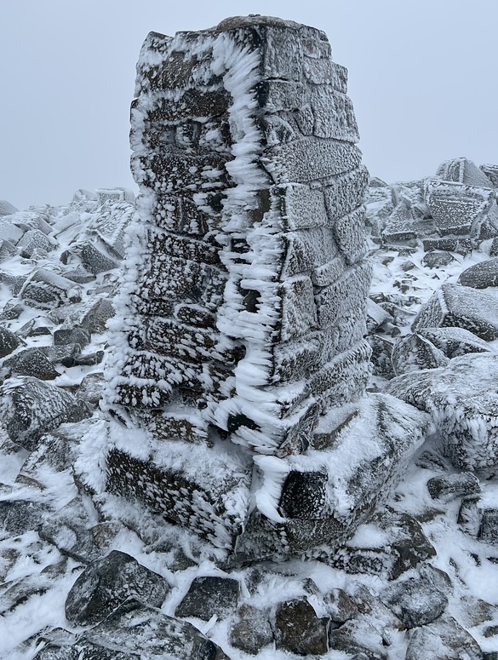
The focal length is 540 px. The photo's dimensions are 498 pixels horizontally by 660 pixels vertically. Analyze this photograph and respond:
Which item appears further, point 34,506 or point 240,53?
point 34,506

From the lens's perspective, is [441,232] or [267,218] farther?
[441,232]

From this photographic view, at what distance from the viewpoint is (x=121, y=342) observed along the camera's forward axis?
2355 millimetres

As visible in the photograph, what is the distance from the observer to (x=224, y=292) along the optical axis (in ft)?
6.64

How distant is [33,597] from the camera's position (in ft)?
6.56

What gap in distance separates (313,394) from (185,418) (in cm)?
54

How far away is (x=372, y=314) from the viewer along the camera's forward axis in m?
4.43

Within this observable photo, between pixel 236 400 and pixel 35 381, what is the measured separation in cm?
170

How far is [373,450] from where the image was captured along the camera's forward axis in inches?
89.0

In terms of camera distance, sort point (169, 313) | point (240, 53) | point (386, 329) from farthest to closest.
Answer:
point (386, 329) > point (169, 313) > point (240, 53)

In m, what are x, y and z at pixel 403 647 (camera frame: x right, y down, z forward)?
(0.51, 1.04, 1.82)

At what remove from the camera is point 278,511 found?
1.94 meters

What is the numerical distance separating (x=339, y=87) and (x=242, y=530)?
5.86 ft

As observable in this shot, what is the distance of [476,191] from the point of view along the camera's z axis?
6972 mm

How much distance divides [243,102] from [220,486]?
1.38m

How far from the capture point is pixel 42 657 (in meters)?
1.63

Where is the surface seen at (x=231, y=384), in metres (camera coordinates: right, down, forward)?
(-0.07, 0.21, 2.07)

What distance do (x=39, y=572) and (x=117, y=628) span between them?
1.84ft

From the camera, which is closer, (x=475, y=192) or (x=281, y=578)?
(x=281, y=578)

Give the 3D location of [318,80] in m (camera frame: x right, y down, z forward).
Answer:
(0.26, -0.94, 2.00)

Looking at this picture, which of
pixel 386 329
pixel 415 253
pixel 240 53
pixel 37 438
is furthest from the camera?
pixel 415 253

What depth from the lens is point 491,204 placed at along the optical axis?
6.90 m

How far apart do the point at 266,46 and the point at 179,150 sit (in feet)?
1.72
